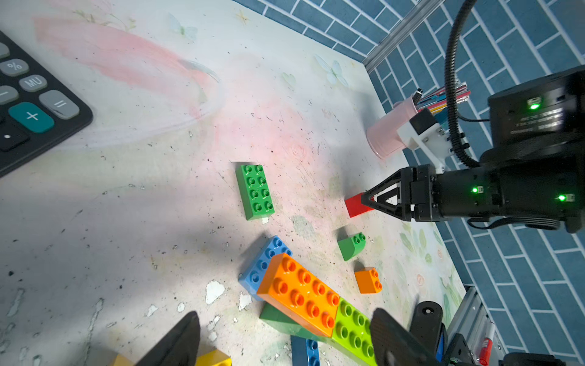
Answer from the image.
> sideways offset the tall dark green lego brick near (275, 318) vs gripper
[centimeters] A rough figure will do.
1 left
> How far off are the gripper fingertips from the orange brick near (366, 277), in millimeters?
259
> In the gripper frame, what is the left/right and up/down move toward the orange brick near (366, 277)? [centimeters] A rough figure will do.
12 right, then 16 down
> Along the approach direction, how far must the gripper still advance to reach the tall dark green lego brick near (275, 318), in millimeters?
69
